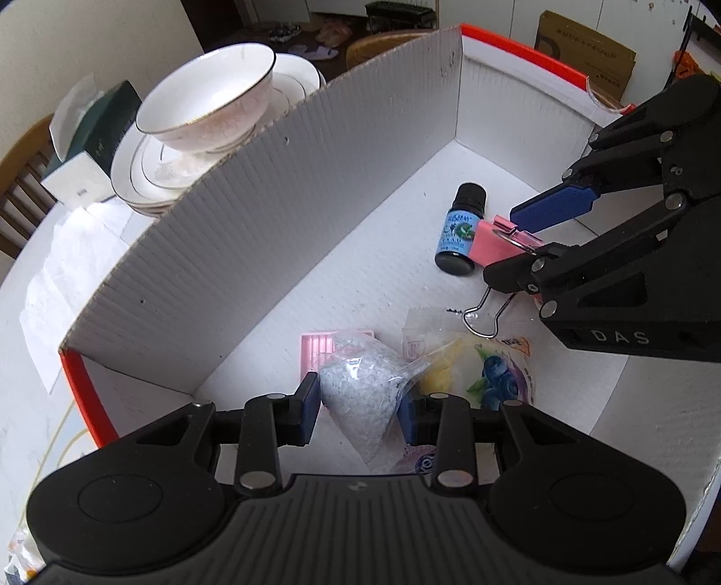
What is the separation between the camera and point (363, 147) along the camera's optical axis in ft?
0.575

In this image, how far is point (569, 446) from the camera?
0.062 m

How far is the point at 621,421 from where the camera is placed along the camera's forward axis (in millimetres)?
153

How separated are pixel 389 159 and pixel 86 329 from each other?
0.628 feet

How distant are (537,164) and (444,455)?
217 mm

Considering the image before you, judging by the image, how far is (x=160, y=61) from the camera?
73.9cm

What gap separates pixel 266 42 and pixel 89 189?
239.9 centimetres

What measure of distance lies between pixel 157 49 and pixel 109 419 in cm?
116.5

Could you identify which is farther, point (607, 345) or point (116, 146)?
point (116, 146)

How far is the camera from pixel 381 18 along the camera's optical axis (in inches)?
55.87

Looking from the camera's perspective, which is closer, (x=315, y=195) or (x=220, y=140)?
(x=315, y=195)

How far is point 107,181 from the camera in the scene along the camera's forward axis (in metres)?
0.264

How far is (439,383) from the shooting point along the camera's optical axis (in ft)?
0.435

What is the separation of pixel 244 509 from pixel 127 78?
1.184 meters

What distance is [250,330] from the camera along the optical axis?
20.4cm

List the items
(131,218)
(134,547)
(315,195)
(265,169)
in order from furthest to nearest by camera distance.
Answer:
(131,218), (315,195), (265,169), (134,547)

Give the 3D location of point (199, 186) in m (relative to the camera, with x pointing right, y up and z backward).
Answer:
(-0.061, 0.044, -0.116)

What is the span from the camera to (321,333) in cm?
19.4

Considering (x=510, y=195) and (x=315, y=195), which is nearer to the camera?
(x=315, y=195)

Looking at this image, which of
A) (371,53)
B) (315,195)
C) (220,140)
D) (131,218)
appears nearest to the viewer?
(315,195)

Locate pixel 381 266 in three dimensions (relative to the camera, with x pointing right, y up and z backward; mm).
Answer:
(15, 21, -211)

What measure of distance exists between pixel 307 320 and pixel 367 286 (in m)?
0.042

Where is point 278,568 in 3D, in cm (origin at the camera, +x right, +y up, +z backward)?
(-1.2, -4.0, -3.8)
